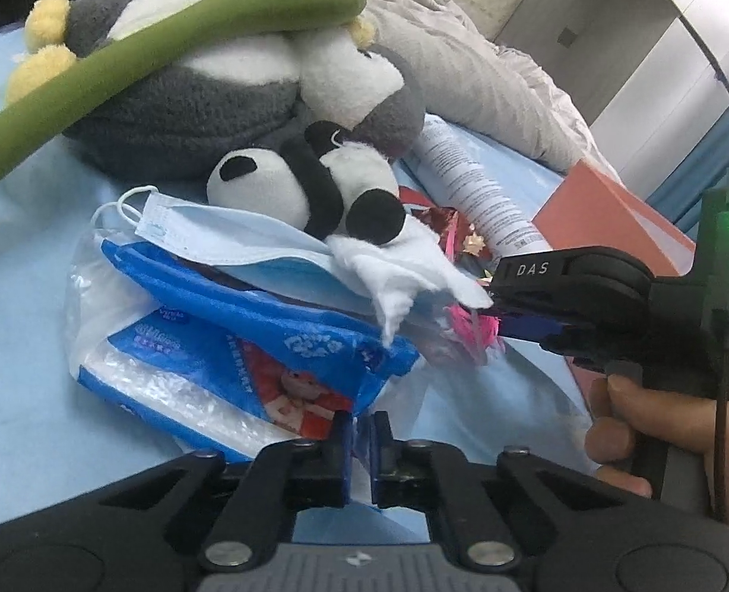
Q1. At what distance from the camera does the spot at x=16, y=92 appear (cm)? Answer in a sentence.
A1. From the lens, the spot at x=16, y=92 is about 15.5 cm away.

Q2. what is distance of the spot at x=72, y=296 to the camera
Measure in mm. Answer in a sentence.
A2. From the viewpoint of this photo, the spot at x=72, y=296 is 155 mm away.

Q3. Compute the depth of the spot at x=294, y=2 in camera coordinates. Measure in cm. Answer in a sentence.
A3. Along the camera's viewing axis, the spot at x=294, y=2 is 23.7 cm out.

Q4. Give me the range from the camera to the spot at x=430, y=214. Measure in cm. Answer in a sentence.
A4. Seen from the camera, the spot at x=430, y=214 lies at a depth of 35.4 cm.

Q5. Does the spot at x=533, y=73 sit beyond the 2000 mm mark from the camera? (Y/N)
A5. N.

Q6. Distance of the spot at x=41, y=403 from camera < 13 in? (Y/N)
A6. Y.

